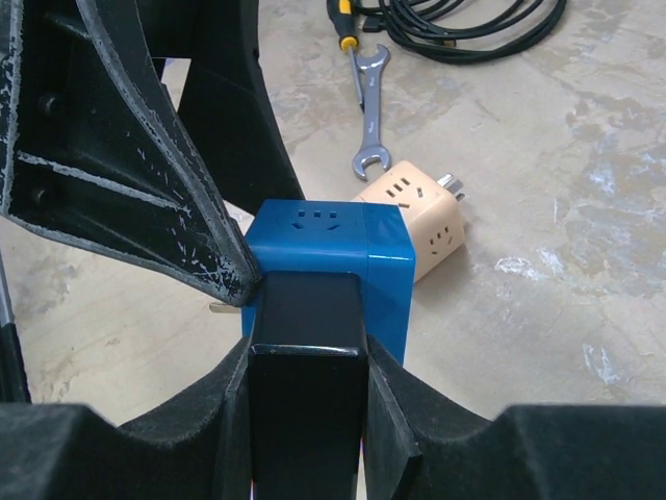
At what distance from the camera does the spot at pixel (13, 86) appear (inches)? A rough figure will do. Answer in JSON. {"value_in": 5}
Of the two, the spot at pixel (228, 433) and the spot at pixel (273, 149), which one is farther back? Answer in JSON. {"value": "spot at pixel (273, 149)"}
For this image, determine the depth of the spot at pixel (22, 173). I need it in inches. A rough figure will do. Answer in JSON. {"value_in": 5}
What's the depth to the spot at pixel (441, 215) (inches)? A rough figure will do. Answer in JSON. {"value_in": 11}
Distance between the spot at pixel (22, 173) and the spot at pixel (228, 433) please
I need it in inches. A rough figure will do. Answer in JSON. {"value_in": 4}
